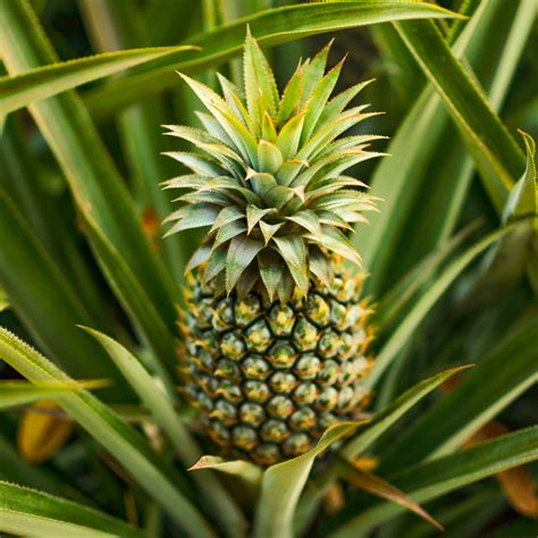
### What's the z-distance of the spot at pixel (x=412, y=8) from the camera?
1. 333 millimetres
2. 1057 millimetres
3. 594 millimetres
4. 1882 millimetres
3.

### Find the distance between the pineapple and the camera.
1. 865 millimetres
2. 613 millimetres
2.

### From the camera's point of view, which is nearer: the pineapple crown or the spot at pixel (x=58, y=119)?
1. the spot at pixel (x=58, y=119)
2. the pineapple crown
2.

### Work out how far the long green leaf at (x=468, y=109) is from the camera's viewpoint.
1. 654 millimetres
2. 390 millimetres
1.

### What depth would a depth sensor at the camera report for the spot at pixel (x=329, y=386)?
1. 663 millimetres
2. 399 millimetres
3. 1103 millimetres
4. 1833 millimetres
1.

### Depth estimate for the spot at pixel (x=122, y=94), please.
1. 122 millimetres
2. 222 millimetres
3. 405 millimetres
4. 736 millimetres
4.

